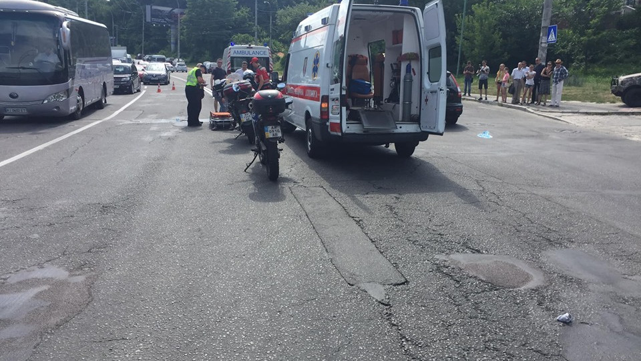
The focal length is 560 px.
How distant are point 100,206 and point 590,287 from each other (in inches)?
215

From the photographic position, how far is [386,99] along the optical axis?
11.8m

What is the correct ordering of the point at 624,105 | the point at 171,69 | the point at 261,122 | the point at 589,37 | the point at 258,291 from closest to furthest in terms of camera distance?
1. the point at 258,291
2. the point at 261,122
3. the point at 624,105
4. the point at 589,37
5. the point at 171,69

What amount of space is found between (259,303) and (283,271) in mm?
652

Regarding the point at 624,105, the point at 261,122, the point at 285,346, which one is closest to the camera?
the point at 285,346

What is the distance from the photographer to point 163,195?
7496 mm

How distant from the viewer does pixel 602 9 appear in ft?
135

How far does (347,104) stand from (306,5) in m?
71.7

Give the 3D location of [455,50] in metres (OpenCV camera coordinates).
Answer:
(12.19, -11.77, 50.84)

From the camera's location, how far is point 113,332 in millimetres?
3789

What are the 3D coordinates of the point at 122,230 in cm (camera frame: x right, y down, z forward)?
(-211, 53, 598)

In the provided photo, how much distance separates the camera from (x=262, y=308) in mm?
4172

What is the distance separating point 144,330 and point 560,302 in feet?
10.1

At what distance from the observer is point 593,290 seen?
455 cm

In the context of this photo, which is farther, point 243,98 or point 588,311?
point 243,98

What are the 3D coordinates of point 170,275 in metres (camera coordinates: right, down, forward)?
(-1.28, 0.81, 4.78)

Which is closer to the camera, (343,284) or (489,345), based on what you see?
(489,345)

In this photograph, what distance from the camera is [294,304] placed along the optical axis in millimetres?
4234

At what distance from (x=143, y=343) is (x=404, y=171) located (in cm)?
628

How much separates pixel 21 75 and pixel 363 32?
9.11m

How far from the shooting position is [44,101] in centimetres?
1486

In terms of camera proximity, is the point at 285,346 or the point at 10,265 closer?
the point at 285,346

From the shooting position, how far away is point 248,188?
26.2 feet
